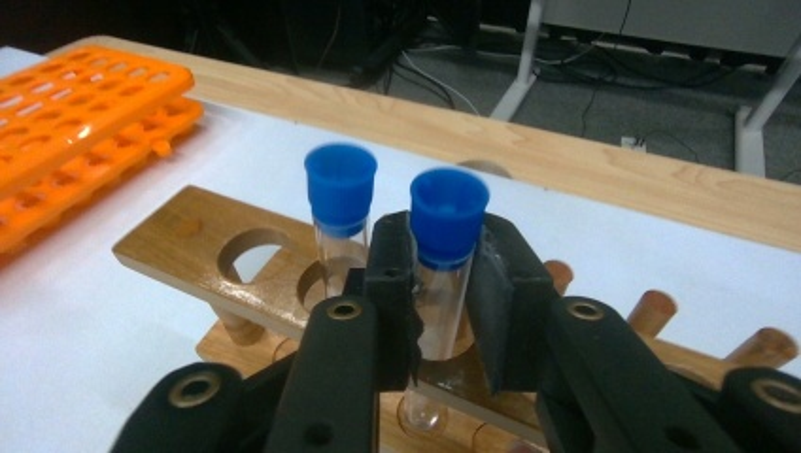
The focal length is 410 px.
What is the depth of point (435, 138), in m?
0.35
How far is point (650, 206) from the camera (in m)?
0.28
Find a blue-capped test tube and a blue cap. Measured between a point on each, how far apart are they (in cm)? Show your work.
Blue-capped test tube: at (340, 165), depth ≈ 9.4 cm
Blue cap: at (448, 193), depth ≈ 7.7 cm
Offset across the image ≈ 2.4 cm
Depth offset = 9.4 - 7.7 = 1.7 cm
Straight-line distance = sqrt(offset across the image^2 + depth offset^2) = sqrt(2.4^2 + 1.7^2) = 2.9 cm
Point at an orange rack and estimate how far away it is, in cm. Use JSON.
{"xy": [95, 112], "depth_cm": 26.3}
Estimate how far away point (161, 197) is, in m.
0.28
